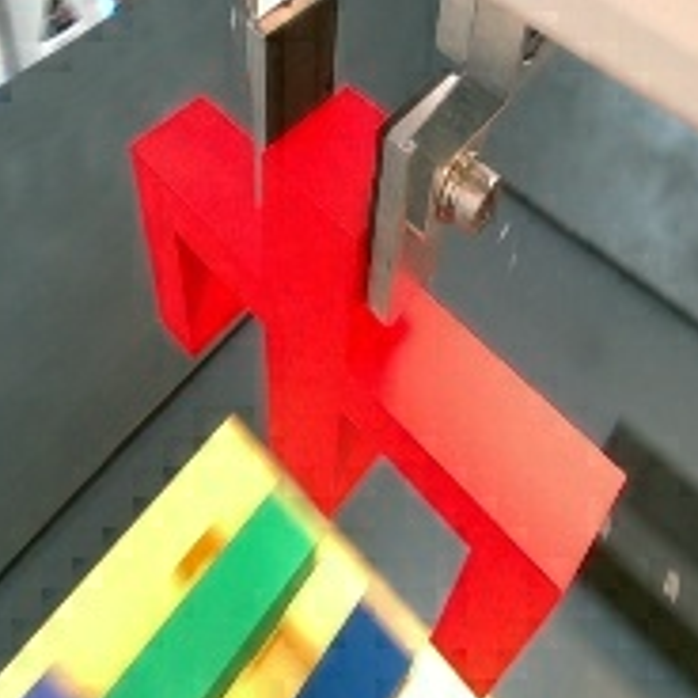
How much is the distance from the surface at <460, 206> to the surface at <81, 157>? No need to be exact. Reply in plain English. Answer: They're about 39 centimeters apart.
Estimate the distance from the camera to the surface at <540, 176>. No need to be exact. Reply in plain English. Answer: Depth: 60 centimeters.
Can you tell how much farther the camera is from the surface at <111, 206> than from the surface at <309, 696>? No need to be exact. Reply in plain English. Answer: Around 13 centimeters, I think.
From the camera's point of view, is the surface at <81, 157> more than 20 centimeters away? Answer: Yes
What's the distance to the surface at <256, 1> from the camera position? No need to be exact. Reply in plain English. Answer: Close to 12 centimeters.
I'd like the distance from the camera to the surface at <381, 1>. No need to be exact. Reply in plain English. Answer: Depth: 60 centimeters.
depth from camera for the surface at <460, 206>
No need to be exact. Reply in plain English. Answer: Estimated at 11 centimeters.
